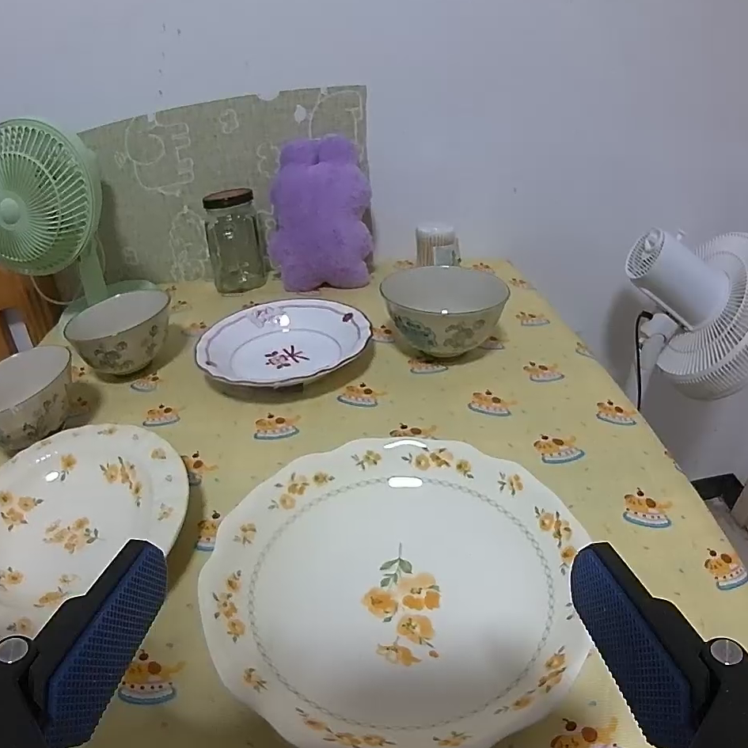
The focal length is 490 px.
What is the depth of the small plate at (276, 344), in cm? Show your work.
True size ≈ 17.5 cm
Opposite edges: (196, 357), (371, 329)
Apparent size = √((371 − 196)² + (357 − 329)²) = 177 px
Distance = focal length × true size / apparent size = 490 × 17.5 / 177 = 48.4 cm
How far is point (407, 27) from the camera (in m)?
0.54
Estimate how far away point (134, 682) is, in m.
0.22
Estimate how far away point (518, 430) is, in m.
0.39
